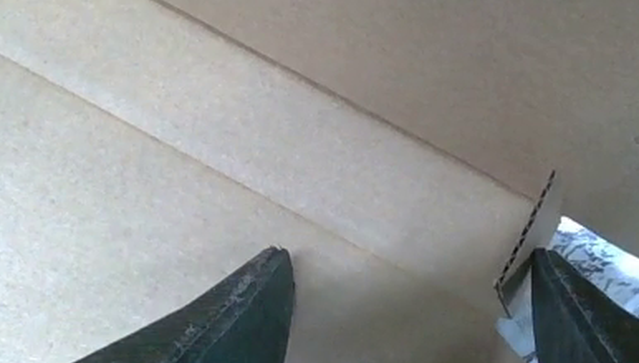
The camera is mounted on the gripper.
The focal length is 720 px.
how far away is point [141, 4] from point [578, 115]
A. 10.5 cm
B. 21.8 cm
A. 10.5 cm
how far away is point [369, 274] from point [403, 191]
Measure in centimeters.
2.1 cm
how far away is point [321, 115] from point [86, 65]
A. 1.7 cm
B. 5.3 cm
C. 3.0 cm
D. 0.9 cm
B. 5.3 cm
